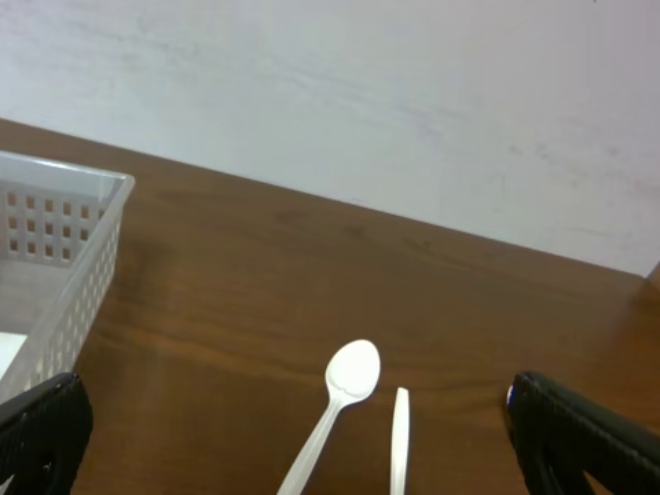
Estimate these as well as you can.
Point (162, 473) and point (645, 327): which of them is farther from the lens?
point (645, 327)
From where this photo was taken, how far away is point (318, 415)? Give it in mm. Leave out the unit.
307
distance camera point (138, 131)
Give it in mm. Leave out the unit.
572
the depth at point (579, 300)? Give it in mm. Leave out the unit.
575
